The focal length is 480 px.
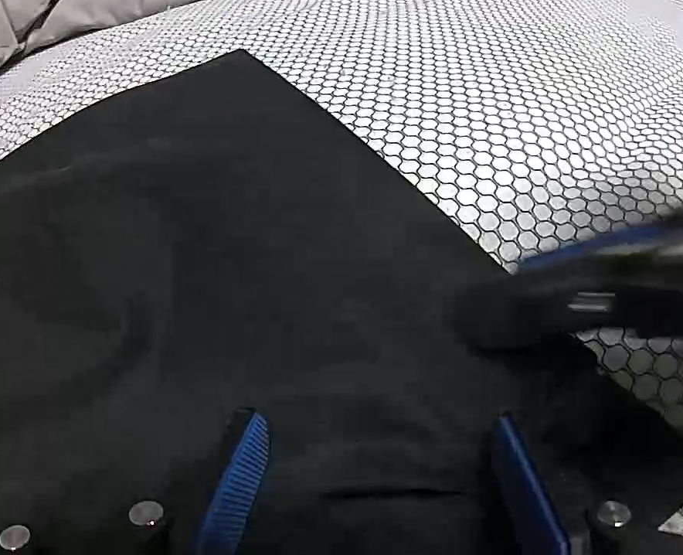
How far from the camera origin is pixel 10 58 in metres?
0.445

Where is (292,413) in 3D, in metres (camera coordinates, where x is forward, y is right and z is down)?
(0.135, -0.014, 0.039)

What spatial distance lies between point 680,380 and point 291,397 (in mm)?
125

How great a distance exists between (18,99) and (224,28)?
8.67 inches

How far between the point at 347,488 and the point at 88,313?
4.58 inches

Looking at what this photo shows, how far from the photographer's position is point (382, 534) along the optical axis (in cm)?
11.1

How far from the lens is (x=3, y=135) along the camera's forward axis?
33.7cm

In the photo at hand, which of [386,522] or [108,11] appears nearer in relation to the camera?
[386,522]

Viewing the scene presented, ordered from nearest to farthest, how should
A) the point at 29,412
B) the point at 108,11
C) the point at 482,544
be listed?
1. the point at 482,544
2. the point at 29,412
3. the point at 108,11

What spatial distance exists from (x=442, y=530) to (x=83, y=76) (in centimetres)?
46.2

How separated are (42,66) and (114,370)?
46.1 cm

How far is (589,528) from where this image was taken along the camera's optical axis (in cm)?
6.6

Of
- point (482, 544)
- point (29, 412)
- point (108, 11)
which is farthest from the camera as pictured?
point (108, 11)

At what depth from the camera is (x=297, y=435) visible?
13.0 centimetres

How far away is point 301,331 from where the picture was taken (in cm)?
15.3

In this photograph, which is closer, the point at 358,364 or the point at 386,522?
the point at 386,522

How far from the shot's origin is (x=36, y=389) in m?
0.147

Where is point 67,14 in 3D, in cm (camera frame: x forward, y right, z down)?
(45.5, -34.1, -32.4)

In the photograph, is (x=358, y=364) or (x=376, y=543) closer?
(x=376, y=543)

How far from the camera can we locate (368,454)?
0.412ft

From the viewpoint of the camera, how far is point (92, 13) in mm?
459

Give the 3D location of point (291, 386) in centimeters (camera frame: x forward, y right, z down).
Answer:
(14.1, -1.5, 3.2)
